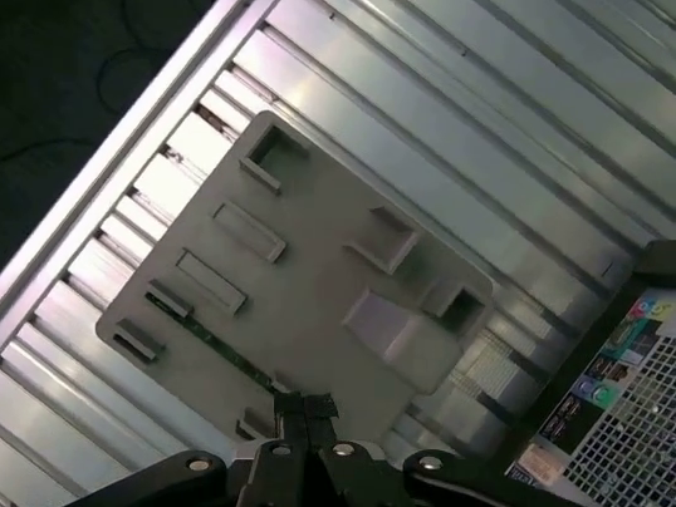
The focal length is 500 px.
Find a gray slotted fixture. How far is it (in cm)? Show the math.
Pixel: (292, 261)
Endpoints: (178, 218), (411, 397)
Span in pixels = √((411 - 178)² + (397 - 218)²) = 294 px
Actual span ≈ 21.5 cm
Depth = focal length · actual span / span in pixels = 500 · 21.5 / 294 = 36.6 cm
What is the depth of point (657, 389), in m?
0.291
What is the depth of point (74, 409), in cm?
36.6
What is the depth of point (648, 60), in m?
0.373
